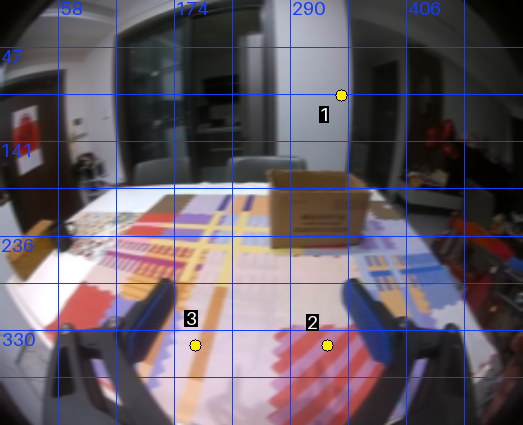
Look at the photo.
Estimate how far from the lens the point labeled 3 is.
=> 271 millimeters
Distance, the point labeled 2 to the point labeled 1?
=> 1614 millimeters
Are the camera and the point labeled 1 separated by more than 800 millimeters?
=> yes
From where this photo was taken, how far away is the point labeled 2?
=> 264 millimeters
